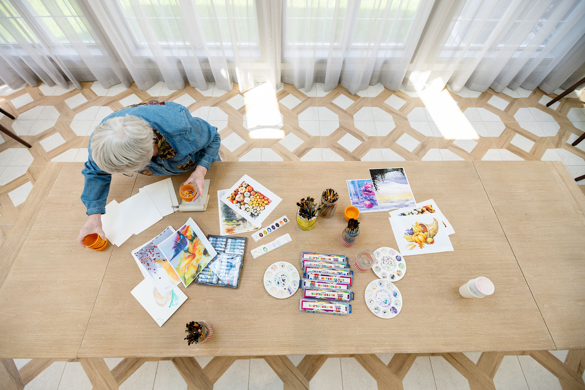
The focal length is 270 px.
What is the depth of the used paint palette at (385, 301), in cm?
119.2
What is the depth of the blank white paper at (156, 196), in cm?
143.2
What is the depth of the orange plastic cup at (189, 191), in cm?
133.7
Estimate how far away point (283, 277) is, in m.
1.23
